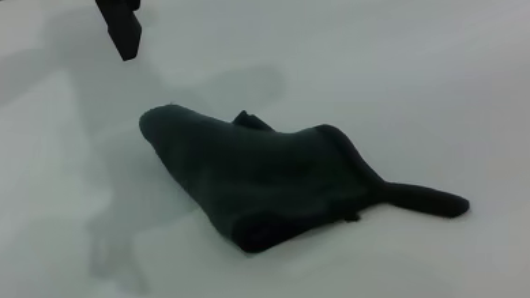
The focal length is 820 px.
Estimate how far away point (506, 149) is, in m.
0.46
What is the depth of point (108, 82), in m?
0.58
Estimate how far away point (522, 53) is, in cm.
52.6
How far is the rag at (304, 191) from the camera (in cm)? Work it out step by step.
Real span ≈ 15.9 cm
Edges: (168, 170), (456, 216)
Apparent span = sqrt((456 - 168)^2 + (216 - 170)^2) = 292 px
Distance = focal length * real span / apparent span = 820 * 15.9 / 292 = 44.7 cm
